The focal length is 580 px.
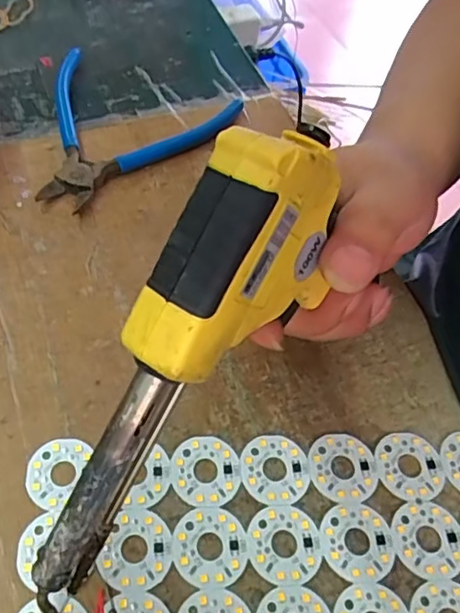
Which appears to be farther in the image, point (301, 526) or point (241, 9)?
point (241, 9)

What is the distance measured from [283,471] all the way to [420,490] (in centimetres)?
6.0

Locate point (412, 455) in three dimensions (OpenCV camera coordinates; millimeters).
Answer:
(82, 68, 273)

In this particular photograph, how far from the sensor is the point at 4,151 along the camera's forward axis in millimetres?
349

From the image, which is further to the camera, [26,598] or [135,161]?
[135,161]

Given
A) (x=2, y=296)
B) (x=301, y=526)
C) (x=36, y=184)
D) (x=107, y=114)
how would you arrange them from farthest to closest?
(x=107, y=114), (x=36, y=184), (x=2, y=296), (x=301, y=526)

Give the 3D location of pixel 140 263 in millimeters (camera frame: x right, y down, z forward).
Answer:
(-50, -24, 317)

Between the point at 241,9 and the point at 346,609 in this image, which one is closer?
the point at 346,609

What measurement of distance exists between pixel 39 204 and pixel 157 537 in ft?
0.635

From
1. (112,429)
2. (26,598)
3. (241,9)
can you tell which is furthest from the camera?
(241,9)

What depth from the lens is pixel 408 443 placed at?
0.905 feet

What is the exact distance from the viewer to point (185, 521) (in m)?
0.244

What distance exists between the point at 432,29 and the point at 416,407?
8.96 inches

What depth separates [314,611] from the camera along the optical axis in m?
0.233

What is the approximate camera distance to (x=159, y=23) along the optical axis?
45.2 centimetres

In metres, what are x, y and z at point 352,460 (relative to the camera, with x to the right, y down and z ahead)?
(0.054, 0.069, 0.268)

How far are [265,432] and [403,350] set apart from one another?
0.088 meters

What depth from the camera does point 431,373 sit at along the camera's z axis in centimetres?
30.1

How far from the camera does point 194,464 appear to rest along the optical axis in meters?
0.258

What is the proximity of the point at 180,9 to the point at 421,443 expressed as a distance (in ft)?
1.250

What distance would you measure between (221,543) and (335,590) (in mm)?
48

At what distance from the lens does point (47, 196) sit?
327 millimetres

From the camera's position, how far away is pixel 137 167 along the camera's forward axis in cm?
35.3
